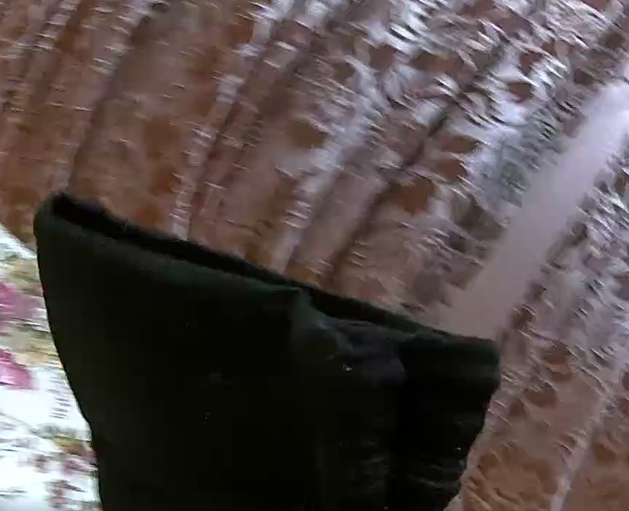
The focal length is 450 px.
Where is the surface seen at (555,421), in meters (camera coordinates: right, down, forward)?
(0.435, 0.279, 0.679)

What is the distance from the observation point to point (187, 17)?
0.531m

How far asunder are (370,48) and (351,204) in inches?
8.75

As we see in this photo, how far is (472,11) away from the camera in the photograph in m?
0.564

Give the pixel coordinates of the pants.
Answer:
(245, 389)

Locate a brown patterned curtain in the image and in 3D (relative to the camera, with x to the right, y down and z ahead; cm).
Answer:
(362, 83), at (5.7, -23.4, 56.8)

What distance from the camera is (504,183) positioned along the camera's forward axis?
59.9 centimetres

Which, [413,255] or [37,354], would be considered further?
[413,255]

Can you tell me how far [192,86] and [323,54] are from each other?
170 millimetres

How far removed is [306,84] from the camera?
563 mm

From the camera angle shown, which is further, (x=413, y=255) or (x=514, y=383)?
(x=514, y=383)

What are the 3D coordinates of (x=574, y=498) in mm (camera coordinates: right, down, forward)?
(502, 442, 656)

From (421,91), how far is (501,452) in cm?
64.3

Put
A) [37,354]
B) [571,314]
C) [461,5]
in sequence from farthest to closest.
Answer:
[571,314] > [461,5] > [37,354]

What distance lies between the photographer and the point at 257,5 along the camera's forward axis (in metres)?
0.523

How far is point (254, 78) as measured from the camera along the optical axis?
0.547 m

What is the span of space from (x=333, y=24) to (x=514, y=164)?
318 mm

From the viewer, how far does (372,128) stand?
1.927 feet

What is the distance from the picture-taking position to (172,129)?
55.3cm
